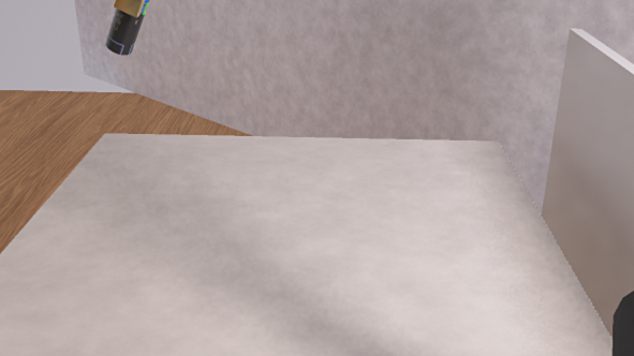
How far off is point (267, 163) from whoever took this picture? -> 117.7 centimetres.
what is distance between point (267, 163) and point (367, 144) -> 19.1 centimetres.
For this image, determine the depth of point (598, 288). -> 104.8 centimetres.
